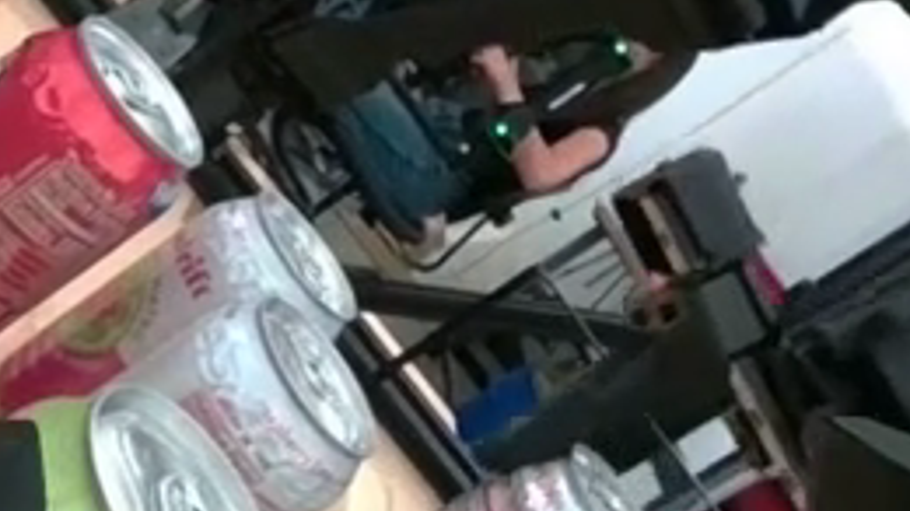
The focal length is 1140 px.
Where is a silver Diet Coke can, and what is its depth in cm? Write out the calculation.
Location: (257, 372)
Endpoints: (196, 326), (348, 485)
Span in pixels = sqrt((348 - 196)^2 + (485 - 326)^2) = 220 px
True span: about 6.2 cm
Distance from the camera = focal length * true span / span in pixels = 1140 * 6.2 / 220 = 32.1 cm
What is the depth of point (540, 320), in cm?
79.8
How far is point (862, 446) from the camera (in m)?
0.099
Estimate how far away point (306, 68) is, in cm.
70.4
